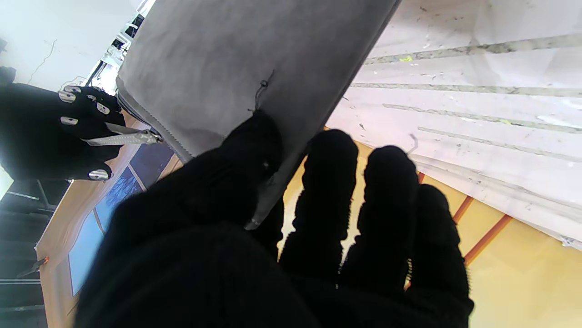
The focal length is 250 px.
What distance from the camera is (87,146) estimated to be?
0.24 metres

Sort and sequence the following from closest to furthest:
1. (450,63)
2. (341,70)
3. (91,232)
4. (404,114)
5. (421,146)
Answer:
(341,70) → (450,63) → (404,114) → (421,146) → (91,232)

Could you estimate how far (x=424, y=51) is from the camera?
20.5 centimetres

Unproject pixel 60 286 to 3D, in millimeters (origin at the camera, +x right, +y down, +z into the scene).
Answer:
(-794, 414, 846)

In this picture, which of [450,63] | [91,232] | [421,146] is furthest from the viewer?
[91,232]

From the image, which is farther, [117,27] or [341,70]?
[117,27]

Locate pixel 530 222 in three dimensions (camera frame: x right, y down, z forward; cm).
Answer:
(38.7, 8.9, 39.1)

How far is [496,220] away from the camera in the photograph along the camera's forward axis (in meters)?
0.43

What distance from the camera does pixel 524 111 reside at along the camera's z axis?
0.643 feet

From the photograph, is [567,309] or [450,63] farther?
[567,309]

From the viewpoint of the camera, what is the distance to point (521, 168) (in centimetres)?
27.3

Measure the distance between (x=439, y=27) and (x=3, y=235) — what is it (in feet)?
12.98

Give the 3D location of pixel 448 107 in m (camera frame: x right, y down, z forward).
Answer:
(0.164, -0.061, 0.255)

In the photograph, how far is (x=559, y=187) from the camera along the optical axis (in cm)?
25.8

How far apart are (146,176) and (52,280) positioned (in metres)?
0.53

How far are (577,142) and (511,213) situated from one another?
0.919ft

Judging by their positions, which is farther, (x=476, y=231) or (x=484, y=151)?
(x=476, y=231)

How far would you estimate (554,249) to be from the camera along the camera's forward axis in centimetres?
38.1

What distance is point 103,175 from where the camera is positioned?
237mm

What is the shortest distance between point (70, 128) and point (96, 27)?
107.9 cm

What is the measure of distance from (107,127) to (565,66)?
372 mm

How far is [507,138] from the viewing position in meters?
0.24

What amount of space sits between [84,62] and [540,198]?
57.84 inches
